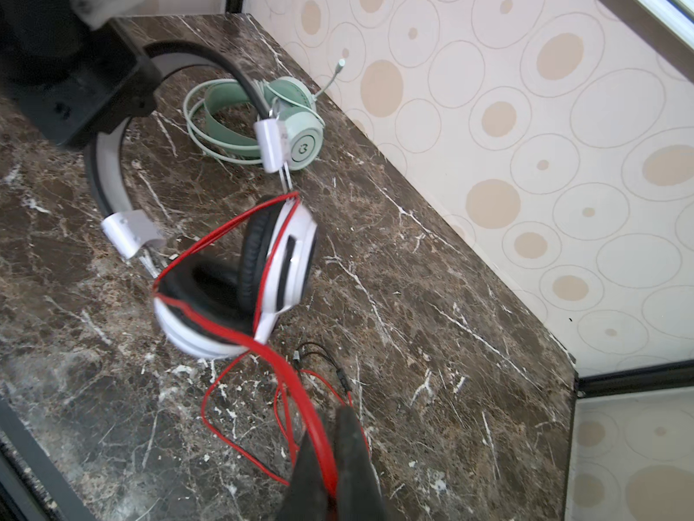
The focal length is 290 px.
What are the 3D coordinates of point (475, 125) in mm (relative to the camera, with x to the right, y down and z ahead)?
(248, -247, 579)

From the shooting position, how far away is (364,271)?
1.693ft

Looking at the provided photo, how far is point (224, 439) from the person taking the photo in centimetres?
31.5

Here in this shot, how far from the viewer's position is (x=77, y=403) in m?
0.27

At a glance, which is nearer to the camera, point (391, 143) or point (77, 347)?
point (77, 347)

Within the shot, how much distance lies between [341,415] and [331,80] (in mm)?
734

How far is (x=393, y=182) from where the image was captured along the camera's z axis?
0.67 m

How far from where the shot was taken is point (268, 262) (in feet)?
0.69

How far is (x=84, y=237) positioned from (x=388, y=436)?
1.490 feet

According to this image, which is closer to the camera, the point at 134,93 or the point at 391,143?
the point at 134,93

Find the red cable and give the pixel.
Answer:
(277,361)

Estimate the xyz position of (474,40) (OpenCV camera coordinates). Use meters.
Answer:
(0.219, -0.358, 0.514)

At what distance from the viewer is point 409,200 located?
67.0 cm

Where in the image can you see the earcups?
[241,279]

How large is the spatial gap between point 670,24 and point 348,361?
56.5cm

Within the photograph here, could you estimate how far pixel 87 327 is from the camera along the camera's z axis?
0.989ft

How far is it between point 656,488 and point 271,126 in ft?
2.44

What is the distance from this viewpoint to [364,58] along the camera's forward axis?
0.63 meters

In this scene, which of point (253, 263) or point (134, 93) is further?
point (253, 263)
